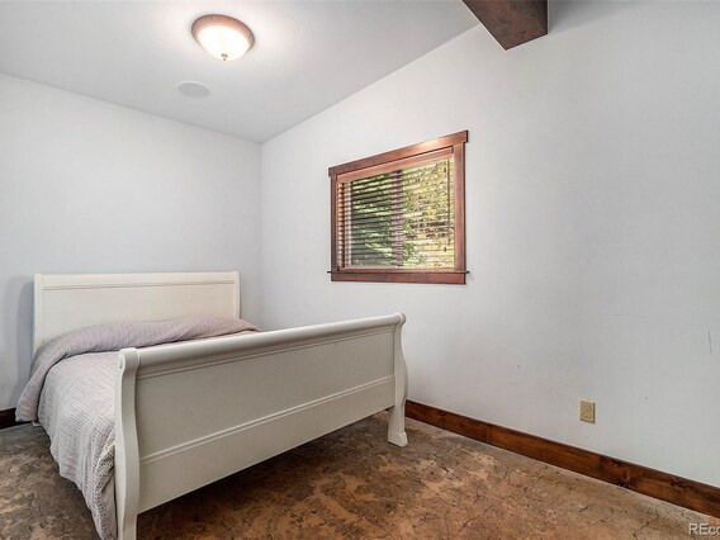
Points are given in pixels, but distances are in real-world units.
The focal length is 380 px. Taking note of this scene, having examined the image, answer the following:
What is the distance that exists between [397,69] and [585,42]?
125 cm

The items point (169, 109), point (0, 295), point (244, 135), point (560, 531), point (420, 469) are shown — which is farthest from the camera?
point (244, 135)

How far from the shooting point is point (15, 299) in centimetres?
276

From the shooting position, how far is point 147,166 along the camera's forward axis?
11.1 ft

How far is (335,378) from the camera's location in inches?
79.3

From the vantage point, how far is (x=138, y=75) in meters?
2.76

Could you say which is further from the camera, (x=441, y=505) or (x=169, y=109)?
(x=169, y=109)

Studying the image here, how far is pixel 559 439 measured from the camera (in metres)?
2.04

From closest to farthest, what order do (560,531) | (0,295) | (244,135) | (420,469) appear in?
(560,531) → (420,469) → (0,295) → (244,135)

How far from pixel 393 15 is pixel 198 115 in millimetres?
2079

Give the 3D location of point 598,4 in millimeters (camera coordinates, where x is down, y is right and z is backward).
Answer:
(-1357, 1221, -1922)

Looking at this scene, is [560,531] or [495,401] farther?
[495,401]

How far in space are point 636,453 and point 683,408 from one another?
31cm

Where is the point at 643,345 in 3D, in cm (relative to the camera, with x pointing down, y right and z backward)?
(36, 136, -180)

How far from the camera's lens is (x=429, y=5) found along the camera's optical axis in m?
2.15

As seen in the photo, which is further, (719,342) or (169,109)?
(169,109)

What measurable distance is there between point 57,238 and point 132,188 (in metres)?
0.69

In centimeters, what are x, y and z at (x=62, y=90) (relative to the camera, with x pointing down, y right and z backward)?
(-139, -229, -296)

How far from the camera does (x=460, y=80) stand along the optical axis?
8.06 feet

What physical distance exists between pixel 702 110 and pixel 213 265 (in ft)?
12.2

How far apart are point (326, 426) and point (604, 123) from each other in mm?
2096

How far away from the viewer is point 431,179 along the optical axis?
2.64 metres

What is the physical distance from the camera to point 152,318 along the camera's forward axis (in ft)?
10.7
